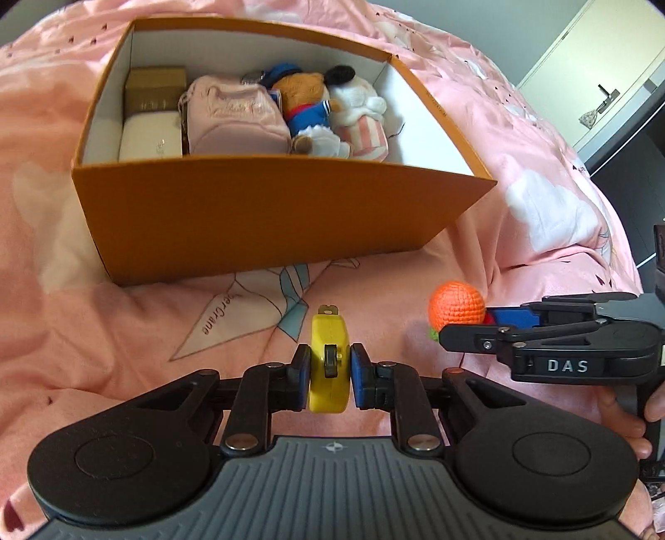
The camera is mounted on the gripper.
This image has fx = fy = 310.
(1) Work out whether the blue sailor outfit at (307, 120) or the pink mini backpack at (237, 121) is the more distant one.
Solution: The blue sailor outfit sits farther back.
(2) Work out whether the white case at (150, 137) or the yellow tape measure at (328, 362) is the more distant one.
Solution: The white case sits farther back.
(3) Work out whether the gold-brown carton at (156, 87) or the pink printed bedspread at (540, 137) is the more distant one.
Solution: The pink printed bedspread sits farther back.
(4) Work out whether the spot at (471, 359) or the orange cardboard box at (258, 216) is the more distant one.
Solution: The spot at (471, 359) sits farther back.
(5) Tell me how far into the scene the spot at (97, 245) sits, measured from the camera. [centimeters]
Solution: Approximately 13.3 cm.
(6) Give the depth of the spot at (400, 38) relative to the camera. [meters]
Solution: Its depth is about 0.616 m.
